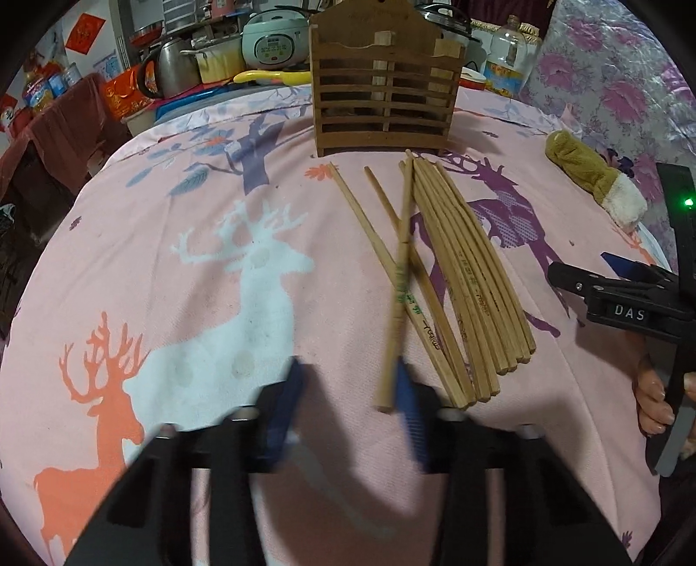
point (x=248, y=210) observed depth - 18.6 cm
distance camera to point (x=220, y=143) - 26.1 cm
the slatted wooden holder at (x=383, y=100) or point (x=218, y=119) nearer camera - the slatted wooden holder at (x=383, y=100)
z offset point (x=197, y=166) from point (x=501, y=419) - 11.6 cm
point (x=241, y=331) observed depth - 13.4 cm
point (x=357, y=185) camera range - 20.7 cm
3D distance between point (x=357, y=185) and the slatted wooden holder at (x=383, y=100) - 9.7 cm
